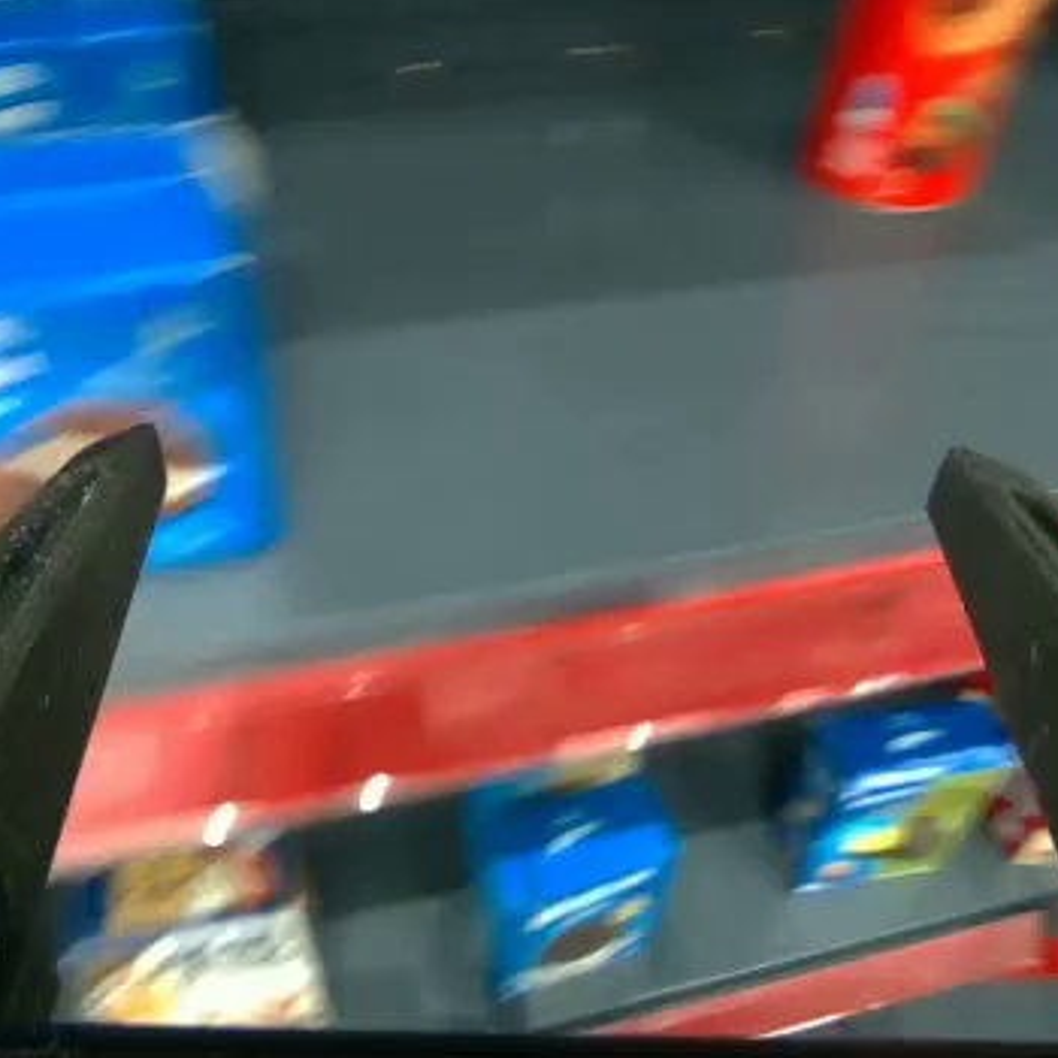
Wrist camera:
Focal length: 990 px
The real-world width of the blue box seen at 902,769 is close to 12.4 cm.
